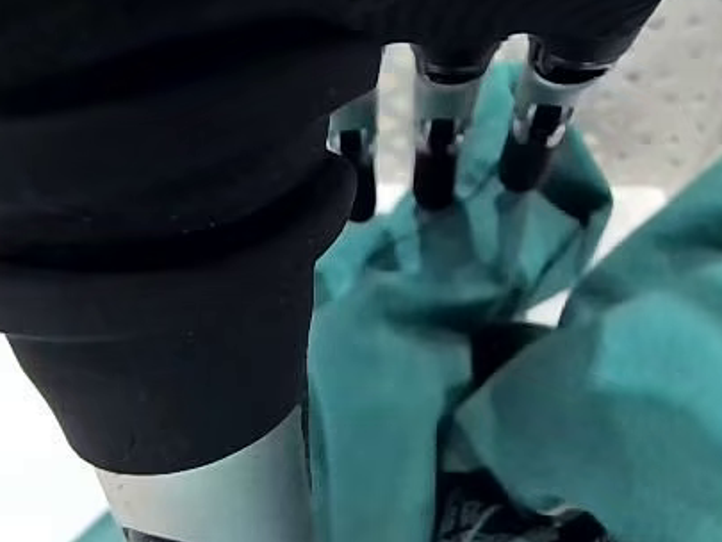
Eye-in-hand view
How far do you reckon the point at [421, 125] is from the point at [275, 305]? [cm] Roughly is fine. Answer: 11
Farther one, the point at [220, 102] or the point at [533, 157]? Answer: point at [533, 157]
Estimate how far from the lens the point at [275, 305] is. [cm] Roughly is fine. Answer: 7
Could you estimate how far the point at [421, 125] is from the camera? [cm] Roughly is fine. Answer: 16
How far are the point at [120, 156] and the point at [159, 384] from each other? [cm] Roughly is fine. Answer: 3
